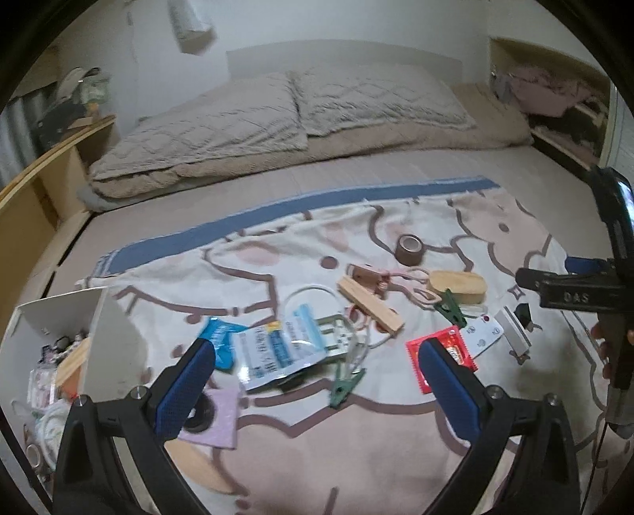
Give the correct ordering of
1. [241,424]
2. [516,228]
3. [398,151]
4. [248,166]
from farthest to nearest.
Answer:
[398,151] > [248,166] > [516,228] > [241,424]

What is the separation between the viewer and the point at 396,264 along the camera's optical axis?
0.32 metres

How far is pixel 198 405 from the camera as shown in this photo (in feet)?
0.65

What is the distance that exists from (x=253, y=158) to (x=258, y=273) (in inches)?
16.48

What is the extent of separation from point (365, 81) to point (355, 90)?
7.9 cm

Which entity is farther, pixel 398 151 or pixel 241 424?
pixel 398 151

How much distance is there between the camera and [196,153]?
56.9 cm

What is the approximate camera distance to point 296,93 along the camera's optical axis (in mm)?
645

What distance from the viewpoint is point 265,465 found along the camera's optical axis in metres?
0.17

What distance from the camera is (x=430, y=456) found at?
0.521ft

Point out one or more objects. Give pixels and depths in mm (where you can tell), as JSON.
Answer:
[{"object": "red packet", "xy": [456, 349]}, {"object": "clear printed pouch", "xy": [277, 351]}, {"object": "white box", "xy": [101, 317]}, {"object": "cartoon blanket", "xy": [396, 448], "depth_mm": 172}, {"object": "green clothespin", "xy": [346, 383], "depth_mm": 217}]

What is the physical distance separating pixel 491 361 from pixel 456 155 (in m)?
0.70

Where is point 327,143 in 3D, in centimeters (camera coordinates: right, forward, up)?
(3.6, 62.4, 36.4)

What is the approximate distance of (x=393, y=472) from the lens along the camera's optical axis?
0.15 meters

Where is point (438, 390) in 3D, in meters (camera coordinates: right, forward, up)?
(0.051, 0.083, -0.049)

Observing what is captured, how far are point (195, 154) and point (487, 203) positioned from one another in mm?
728

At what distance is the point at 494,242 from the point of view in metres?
0.34

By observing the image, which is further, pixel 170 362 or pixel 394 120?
pixel 394 120
